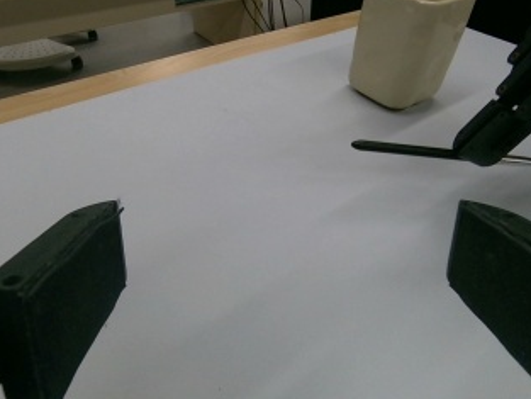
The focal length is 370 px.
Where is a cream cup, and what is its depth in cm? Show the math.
Pixel: (408, 43)
Edges: (357, 36), (454, 54)
Apparent size = √((454 − 357)² + (54 − 36)²) = 99 px
Actual size ≈ 9.6 cm
Depth = focal length × actual size / apparent size = 370 × 9.6 / 99 = 35.9 cm
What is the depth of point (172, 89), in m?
0.413
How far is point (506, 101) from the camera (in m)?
0.246
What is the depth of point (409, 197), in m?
0.294
